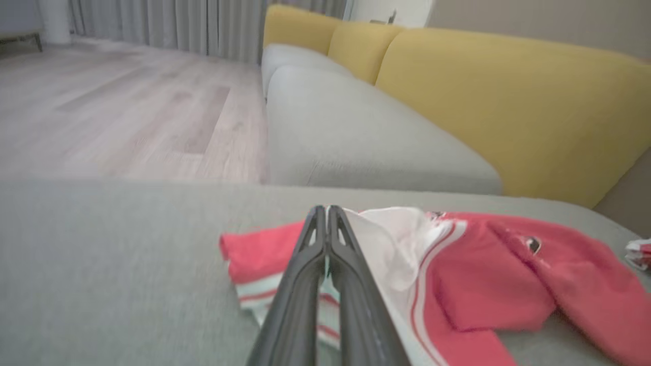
What's the length of the vector from the garment located at column 483, row 285 to pixel column 260, row 304? Use a full sentence.
Answer:
The garment located at column 483, row 285 and pixel column 260, row 304 sit about 0.150 m from each other.
Taking pixel column 194, row 296 as the reference, how far behind it is pixel column 507, row 64 in depth? Use a full sentence.
Answer:
The difference in camera distance, pixel column 507, row 64 minus pixel column 194, row 296, is 0.539 m.
How far is pixel column 328, row 24 to pixel column 490, row 177? Use a full sentence.
Answer:
Pixel column 328, row 24 and pixel column 490, row 177 are 2.242 m apart.
How far from the camera would you say pixel column 490, row 177 is? Use a full sentence.
Answer:
Pixel column 490, row 177 lies at roughly 0.626 m from the camera.
What's the difference between how far pixel column 328, row 24 is and how far pixel column 472, row 190 is from the camera? Use a full sentence.
Answer:
Pixel column 328, row 24 sits deeper in the scene than pixel column 472, row 190, by 1.644 m.
